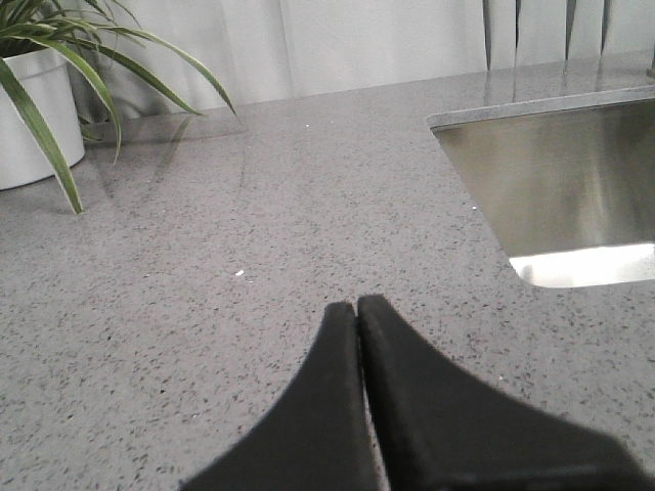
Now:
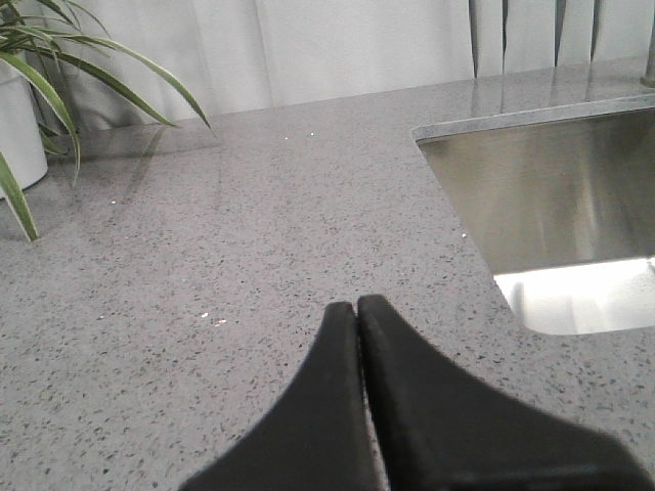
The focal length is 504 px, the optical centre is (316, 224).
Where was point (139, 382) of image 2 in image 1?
[185, 324]
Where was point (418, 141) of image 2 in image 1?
[432, 128]
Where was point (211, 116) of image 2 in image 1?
[235, 105]
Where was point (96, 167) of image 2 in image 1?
[129, 151]
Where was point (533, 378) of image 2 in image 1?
[532, 322]
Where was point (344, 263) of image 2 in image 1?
[363, 231]
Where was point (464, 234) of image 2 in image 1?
[473, 207]
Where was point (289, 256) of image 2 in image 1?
[313, 226]
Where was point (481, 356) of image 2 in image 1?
[487, 305]
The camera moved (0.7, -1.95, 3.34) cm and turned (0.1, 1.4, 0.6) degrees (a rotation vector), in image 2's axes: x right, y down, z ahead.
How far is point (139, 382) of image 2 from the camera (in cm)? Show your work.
Same point in image 1: (185, 324)
Lens distortion: small
Without the rotation = (185, 324) rotated by (-0.1, -1.4, -0.6) degrees = (173, 327)
Parallax in y = 327 − 382 = -55 px
Pixels from centre = 327 − 224 = 103 px
Depth = (focal length × move down − pixels from centre × move ahead) ÷ parallax = (504 × (-1.95) − 103 × 3.34) ÷ (-55) = (-982.8 − 344.02) ÷ (-55) = -1326.82 ÷ (-55) = 24.1 cm
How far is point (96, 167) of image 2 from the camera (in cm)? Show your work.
Same point in image 1: (129, 151)
Lens distortion: small
Without the rotation = (129, 151) rotated by (-0.1, -1.4, -0.6) degrees = (114, 153)
Parallax in x = 114 − 96 = 18 px
Pixels from centre = 114 − 316 = -202 px
Depth = (focal length × move right − pixels from centre × move ahead) ÷ parallax = (504 × 0.7 − (-202) × 3.34) ÷ 18 = (352.8 − (-674.68)) ÷ 18 = 1027.48 ÷ 18 = 57.1 cm
